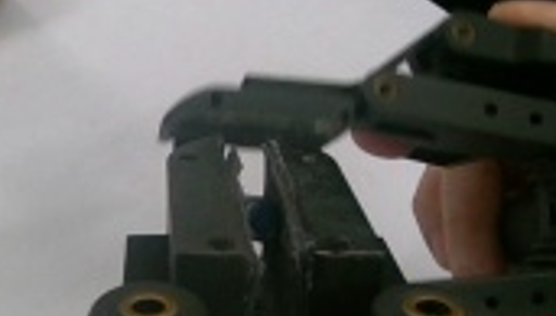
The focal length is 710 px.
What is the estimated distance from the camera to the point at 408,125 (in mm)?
163

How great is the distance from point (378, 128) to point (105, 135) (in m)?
0.159

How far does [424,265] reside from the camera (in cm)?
33.0

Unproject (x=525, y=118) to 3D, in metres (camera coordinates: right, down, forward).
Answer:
(0.052, -0.008, 0.159)

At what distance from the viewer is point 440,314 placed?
0.257 ft

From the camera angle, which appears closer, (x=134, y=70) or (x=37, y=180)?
(x=37, y=180)

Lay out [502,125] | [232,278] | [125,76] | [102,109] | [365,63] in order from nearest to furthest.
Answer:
[232,278] < [502,125] < [102,109] < [125,76] < [365,63]

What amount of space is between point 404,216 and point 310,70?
10.1 cm

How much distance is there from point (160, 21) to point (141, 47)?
0.028 metres

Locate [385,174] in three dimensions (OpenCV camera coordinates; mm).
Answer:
(52, 8, 363)

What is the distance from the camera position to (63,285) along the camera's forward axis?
234 mm

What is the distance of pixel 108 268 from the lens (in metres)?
0.247

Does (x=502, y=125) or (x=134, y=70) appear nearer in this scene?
(x=502, y=125)

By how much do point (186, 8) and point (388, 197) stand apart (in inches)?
5.83

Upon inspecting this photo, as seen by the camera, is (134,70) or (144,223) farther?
(134,70)

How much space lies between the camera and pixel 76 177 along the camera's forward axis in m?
0.269

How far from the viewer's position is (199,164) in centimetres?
10.8

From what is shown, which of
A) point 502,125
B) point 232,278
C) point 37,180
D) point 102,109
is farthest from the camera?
point 102,109

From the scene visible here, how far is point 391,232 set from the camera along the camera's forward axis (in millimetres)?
335

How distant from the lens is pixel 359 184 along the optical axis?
1.145ft

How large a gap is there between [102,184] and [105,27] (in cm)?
10.3

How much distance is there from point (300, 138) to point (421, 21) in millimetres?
366

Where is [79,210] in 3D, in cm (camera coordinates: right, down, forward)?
(-7.5, 2.0, 25.9)
